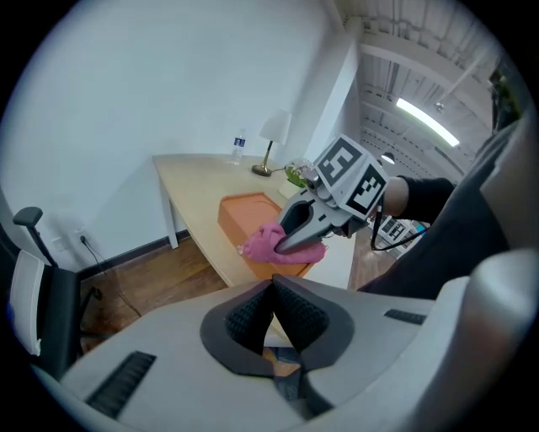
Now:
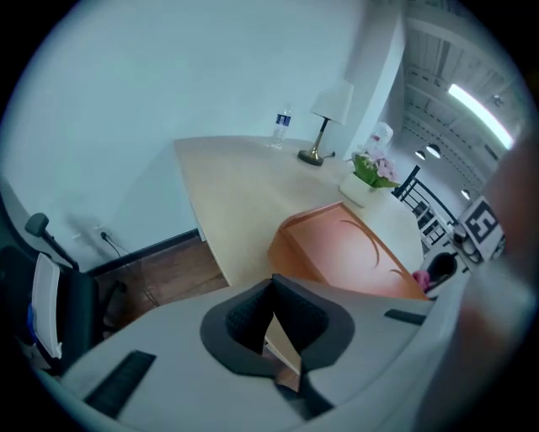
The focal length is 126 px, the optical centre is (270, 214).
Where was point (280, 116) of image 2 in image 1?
[236, 139]
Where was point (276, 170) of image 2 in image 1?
[230, 180]
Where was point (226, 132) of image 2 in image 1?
[195, 151]
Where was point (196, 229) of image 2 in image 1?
[167, 237]
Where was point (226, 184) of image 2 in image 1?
[194, 188]
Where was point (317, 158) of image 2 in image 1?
[267, 170]
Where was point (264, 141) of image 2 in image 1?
[225, 158]
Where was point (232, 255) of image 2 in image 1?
[195, 222]
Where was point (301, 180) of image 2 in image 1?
[249, 186]
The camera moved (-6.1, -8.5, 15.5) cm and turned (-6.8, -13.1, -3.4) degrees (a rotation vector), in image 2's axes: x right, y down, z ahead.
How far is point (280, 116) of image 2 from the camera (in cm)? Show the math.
Match in image 1: (236, 139)
Lens distortion: too large to triangulate
Estimated depth: about 47.9 cm
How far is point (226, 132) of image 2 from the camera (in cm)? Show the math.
Match in image 1: (195, 151)
Lens distortion: too large to triangulate
Estimated depth: about 57.2 cm
